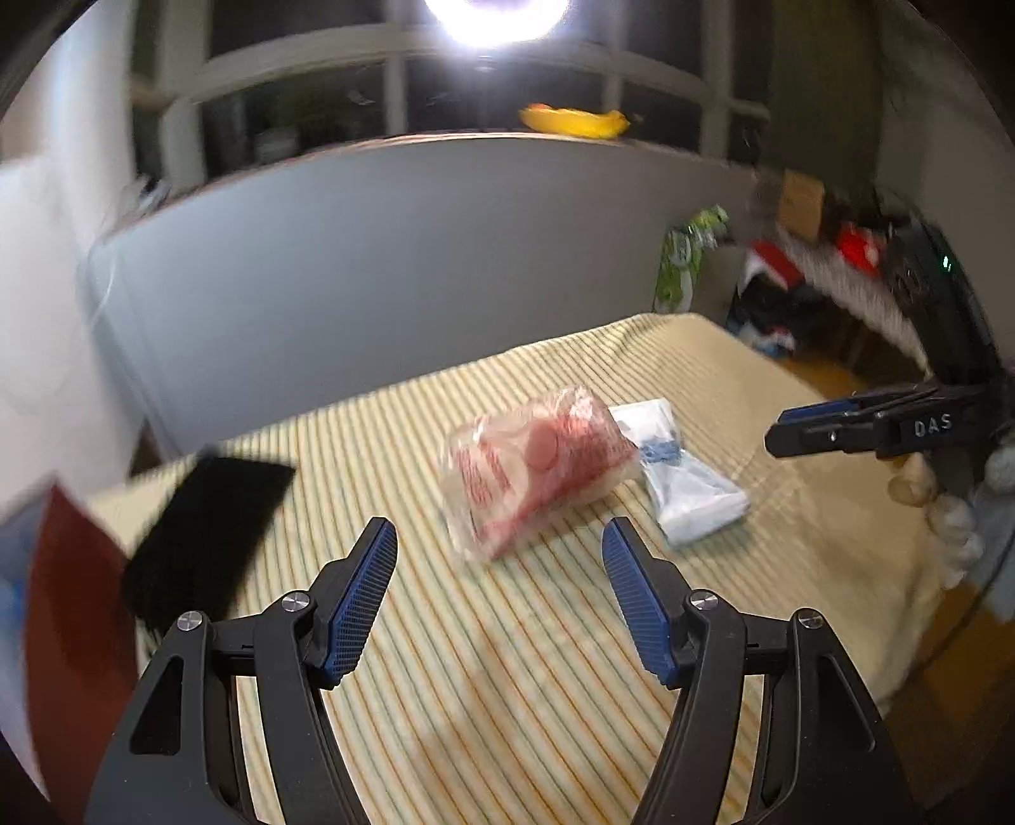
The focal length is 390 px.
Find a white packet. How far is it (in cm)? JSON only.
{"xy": [696, 499], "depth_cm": 22.6}
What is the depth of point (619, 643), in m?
0.172
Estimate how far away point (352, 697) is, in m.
0.149
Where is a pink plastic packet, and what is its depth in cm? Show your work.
Position in the image: (551, 454)
Endpoints: (445, 511), (611, 415)
Size in the image = √((611 - 445)² + (511 - 415)²) = 192 px
True size ≈ 11.5 cm
Distance from the camera = focal length · true size / size in the image = 390 · 11.5 / 192 = 23.4 cm
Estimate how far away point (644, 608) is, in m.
0.080
